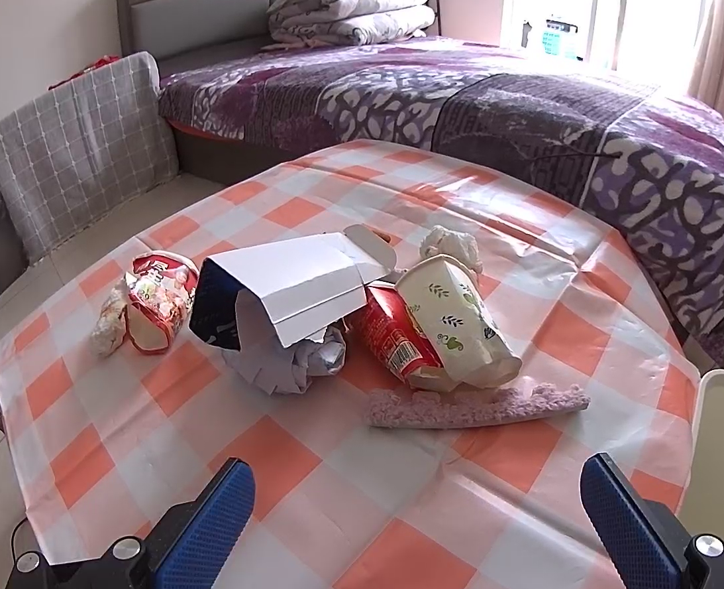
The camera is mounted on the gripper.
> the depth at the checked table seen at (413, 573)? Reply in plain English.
Its depth is about 0.176 m.
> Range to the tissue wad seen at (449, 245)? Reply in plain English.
0.348 m from the camera.
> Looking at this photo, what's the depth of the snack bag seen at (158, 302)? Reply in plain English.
It's 0.311 m away.
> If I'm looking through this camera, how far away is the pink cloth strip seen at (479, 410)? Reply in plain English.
I'd estimate 0.241 m.
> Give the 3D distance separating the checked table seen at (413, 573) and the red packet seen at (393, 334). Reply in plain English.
I'd say 0.147 m.
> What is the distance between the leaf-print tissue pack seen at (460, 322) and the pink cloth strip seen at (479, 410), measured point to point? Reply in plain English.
~0.058 m
